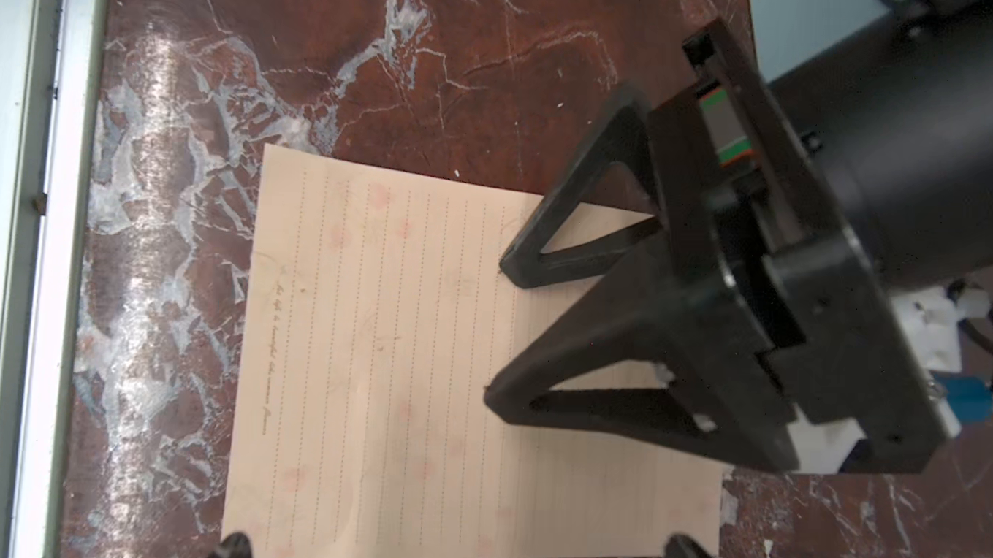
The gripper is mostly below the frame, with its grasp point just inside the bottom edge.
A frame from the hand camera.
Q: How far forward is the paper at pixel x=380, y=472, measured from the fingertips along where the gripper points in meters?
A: About 0.076 metres.
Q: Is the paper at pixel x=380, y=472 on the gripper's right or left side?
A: Left.
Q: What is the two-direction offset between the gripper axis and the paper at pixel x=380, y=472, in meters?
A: Left 0.030 metres and down 0.062 metres.
